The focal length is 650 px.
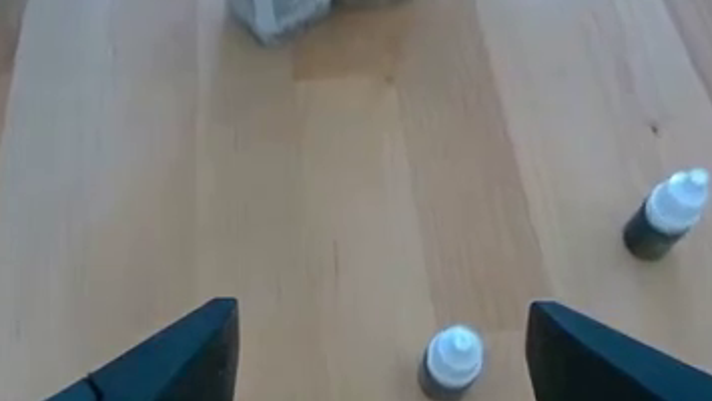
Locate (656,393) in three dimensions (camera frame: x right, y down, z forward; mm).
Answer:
(33, 21, 73)

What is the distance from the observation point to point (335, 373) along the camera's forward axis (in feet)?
0.799

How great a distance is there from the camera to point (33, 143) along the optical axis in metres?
0.294

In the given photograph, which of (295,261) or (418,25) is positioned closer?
(295,261)

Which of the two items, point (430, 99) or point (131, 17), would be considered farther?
point (131, 17)

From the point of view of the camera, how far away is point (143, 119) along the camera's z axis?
11.86 inches

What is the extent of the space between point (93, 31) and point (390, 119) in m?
0.161

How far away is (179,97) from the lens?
30.7 cm

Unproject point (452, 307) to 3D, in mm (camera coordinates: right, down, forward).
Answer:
(37, 42, 257)

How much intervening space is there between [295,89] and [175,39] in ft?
0.232

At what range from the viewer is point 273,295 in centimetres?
25.9

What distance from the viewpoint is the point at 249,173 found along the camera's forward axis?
28.7 centimetres

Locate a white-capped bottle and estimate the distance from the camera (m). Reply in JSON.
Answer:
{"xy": [454, 361], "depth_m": 0.209}

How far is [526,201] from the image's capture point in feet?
0.918

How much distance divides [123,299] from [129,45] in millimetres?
138

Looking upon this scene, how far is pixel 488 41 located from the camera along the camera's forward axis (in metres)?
0.323

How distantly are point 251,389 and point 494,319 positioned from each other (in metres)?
0.097

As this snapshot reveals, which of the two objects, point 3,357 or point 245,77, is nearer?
point 3,357
